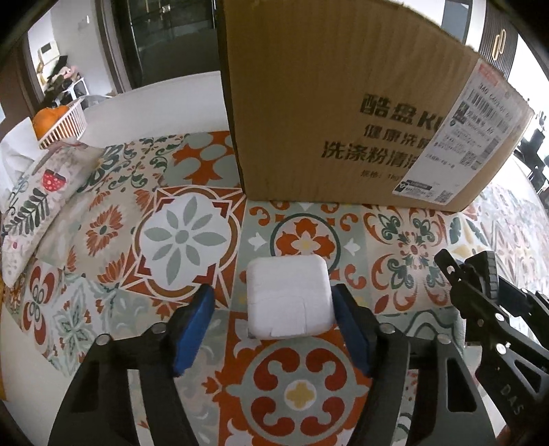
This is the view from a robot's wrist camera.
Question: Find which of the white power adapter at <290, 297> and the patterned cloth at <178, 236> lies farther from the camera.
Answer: patterned cloth

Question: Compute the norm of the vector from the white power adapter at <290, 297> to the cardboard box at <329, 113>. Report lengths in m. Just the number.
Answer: 0.098

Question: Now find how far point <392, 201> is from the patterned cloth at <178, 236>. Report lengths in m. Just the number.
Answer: 0.179

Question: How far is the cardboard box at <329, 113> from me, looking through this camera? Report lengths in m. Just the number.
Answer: 0.096

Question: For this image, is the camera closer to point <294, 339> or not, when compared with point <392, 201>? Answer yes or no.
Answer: yes

